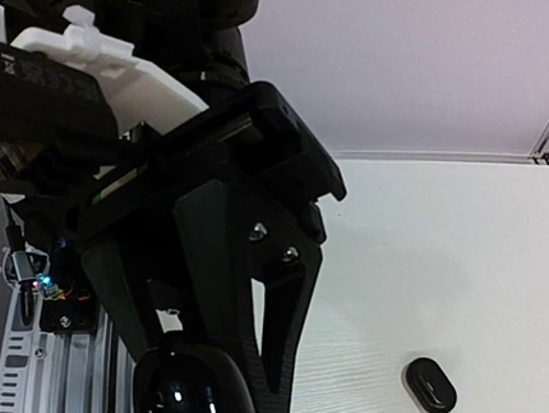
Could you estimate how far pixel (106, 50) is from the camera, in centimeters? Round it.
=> 11cm
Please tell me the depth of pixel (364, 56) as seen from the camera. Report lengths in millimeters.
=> 573mm
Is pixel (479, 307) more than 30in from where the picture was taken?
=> no
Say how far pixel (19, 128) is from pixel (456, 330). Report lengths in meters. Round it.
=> 0.49m
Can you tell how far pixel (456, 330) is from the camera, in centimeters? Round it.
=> 46cm
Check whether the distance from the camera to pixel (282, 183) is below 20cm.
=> yes
